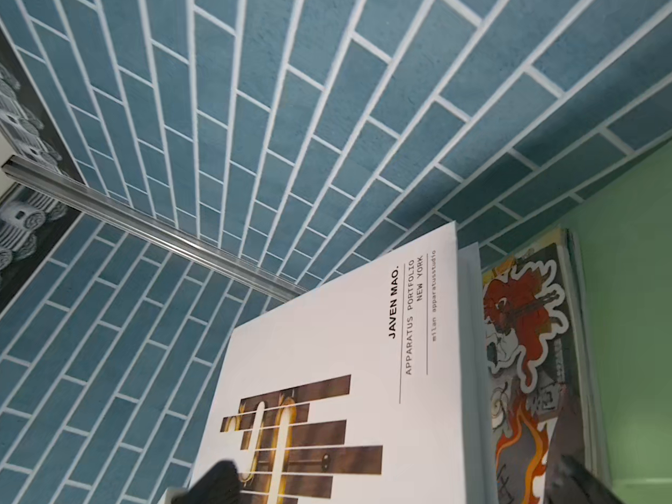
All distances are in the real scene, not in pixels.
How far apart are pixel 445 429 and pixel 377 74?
0.28 metres

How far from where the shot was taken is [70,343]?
0.68 metres

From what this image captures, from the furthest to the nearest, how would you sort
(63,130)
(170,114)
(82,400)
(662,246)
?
(82,400)
(63,130)
(170,114)
(662,246)

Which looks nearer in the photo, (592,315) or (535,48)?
(592,315)

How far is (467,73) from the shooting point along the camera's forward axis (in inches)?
11.29

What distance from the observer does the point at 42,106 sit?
1.862 feet

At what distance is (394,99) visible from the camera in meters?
0.33

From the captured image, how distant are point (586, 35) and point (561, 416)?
23.7 centimetres

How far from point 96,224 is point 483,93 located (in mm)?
741

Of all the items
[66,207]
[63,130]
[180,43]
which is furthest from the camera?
[66,207]

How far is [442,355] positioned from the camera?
175 mm

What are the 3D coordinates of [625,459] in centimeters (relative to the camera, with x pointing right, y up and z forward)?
(15.2, -10.2, 16.6)

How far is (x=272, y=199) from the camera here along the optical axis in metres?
0.55

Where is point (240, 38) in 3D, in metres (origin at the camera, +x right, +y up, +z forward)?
(-0.082, 0.179, 0.350)

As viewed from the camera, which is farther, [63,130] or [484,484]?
[63,130]

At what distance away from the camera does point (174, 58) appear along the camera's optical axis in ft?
1.32

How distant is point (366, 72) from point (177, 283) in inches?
23.25

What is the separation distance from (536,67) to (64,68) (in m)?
0.52

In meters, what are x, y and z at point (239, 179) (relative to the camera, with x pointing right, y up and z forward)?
(-0.130, 0.093, 0.540)

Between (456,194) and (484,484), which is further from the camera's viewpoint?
(456,194)

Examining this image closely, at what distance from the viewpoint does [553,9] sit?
22.9 cm

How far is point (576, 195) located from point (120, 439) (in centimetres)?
75.7

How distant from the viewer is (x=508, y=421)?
0.771 feet
